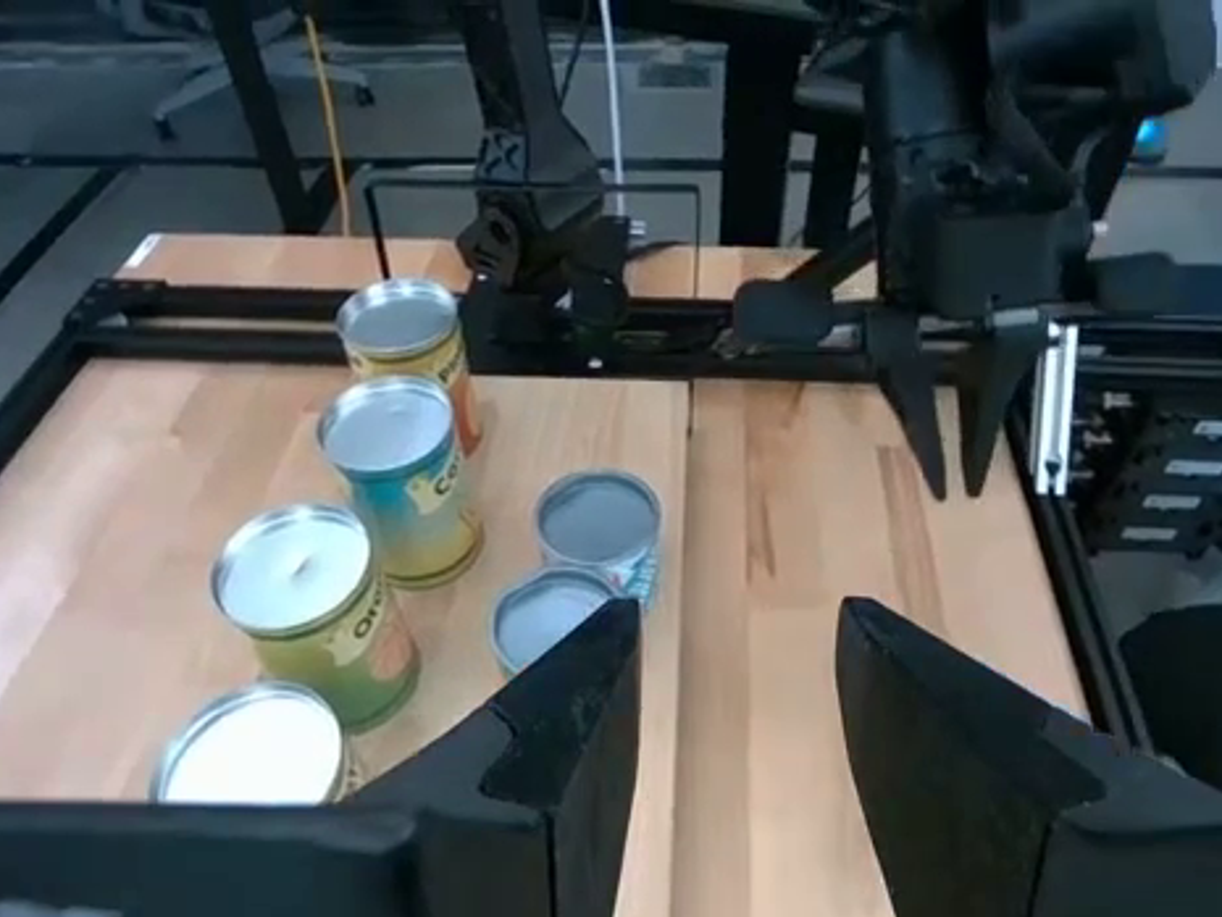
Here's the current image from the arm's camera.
Sweeping your eyes left to right across the picture, which one do you see second, the silver-topped can located at (600, 508) or the tomato can located at (400, 327)?
=> The silver-topped can.
Moving the tomato can located at (400, 327) only sideways to close the gap with the silver-topped can located at (600, 508), does it go left or right?
=> Right.
Treating the image as a 2D array with row 0 at the bottom, is the tomato can located at (400, 327) in a higher-numbered row than the silver-topped can located at (600, 508)?
=> Yes.
